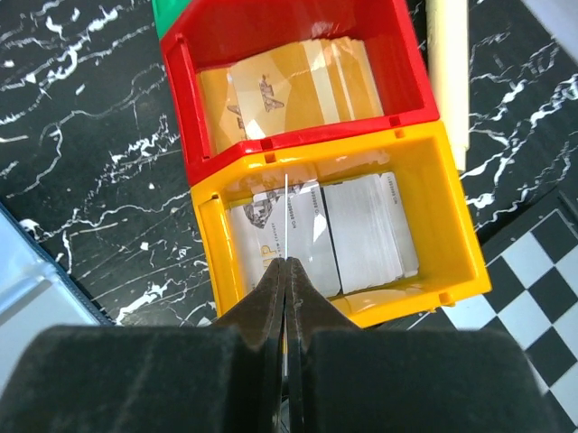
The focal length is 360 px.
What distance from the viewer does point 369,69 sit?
30.6cm

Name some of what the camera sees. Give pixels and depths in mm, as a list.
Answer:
- credit card (286, 217): 276 mm
- yellow bin (209, 253): 251 mm

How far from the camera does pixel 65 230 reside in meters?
0.274

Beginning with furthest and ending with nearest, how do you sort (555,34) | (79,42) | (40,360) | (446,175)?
(555,34), (79,42), (446,175), (40,360)

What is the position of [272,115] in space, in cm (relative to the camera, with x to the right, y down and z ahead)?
(-1.4, -8.7, 29.4)

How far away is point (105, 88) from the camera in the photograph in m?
0.295

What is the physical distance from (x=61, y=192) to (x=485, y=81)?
0.396 m

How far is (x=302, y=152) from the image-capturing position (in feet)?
0.742

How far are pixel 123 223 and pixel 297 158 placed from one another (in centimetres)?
15.4

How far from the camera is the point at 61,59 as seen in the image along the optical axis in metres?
0.294

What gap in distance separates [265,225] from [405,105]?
0.461ft

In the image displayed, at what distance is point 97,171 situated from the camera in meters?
0.284

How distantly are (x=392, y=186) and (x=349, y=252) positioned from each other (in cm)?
7.3

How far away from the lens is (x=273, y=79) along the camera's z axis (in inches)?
11.71

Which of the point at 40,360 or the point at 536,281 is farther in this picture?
the point at 536,281

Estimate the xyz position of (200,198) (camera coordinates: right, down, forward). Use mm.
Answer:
(-63, -15, 250)

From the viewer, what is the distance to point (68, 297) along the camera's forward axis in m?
0.257

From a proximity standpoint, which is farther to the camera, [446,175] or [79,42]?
[79,42]
